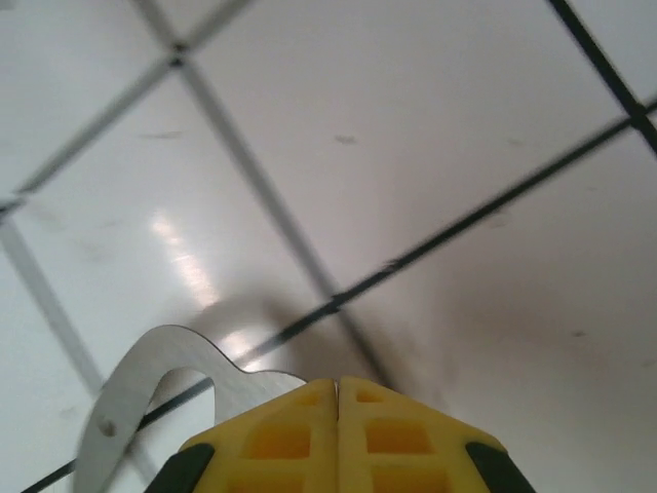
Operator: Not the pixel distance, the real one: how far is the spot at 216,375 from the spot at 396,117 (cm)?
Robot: 10 centimetres
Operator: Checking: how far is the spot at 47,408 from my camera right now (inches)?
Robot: 6 inches
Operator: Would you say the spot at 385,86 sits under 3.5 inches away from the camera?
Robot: no
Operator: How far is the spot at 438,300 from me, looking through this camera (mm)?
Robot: 124 millimetres
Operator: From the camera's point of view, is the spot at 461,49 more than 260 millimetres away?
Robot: no
